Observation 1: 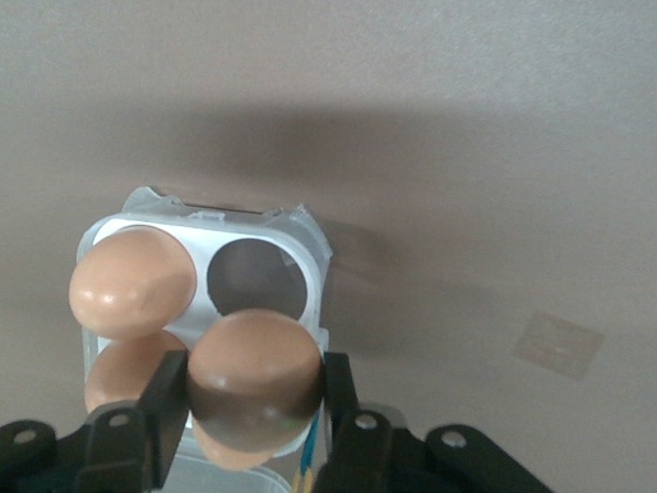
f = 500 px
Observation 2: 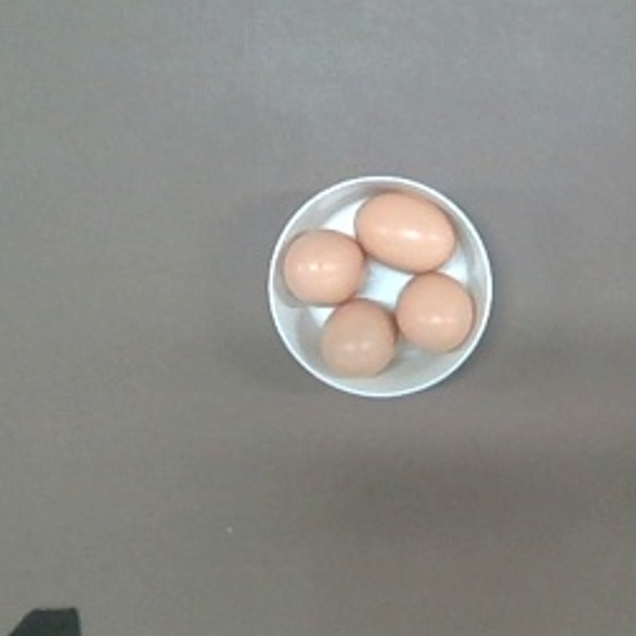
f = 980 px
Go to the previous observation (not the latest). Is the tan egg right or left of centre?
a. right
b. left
b

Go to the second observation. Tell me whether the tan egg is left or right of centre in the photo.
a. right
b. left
a

